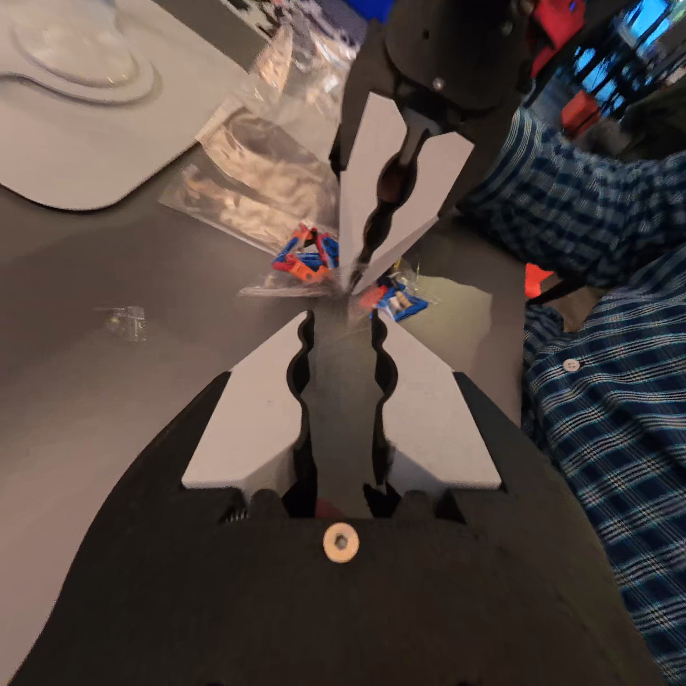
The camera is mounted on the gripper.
Query: camera to the surface at (377, 39) distance pls
(in inches) Roughly is fine. Write numbers in words.
Result: six inches
Query: between the surface at (282, 617) and the surface at (371, 262) which is further from camera
Result: the surface at (371, 262)
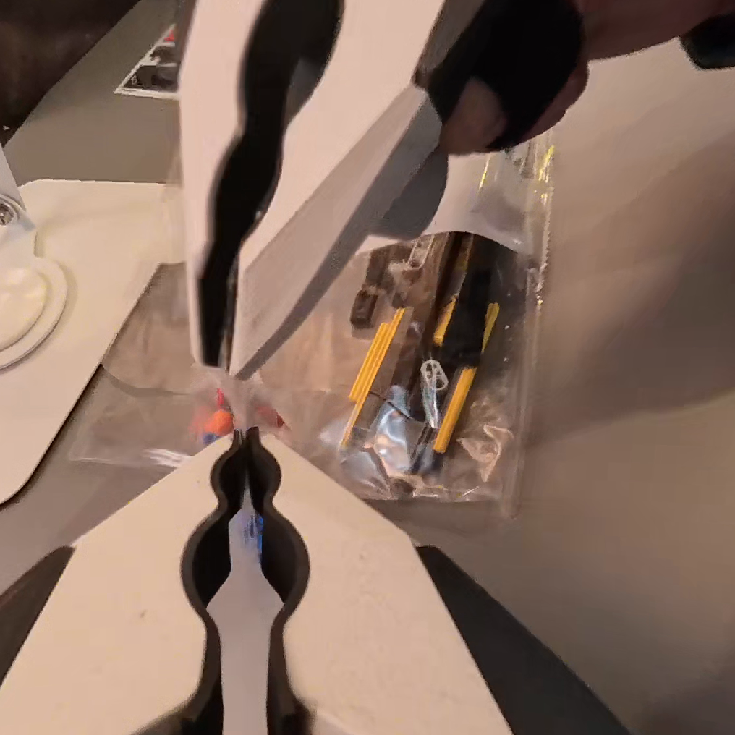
Query: camera to the surface at (139, 255) distance pls
(in inches) Roughly is fine. Write numbers in words.
Result: thirteen inches
Query: between the surface at (332, 118) and the surface at (111, 235) which is further from camera
Result: the surface at (111, 235)
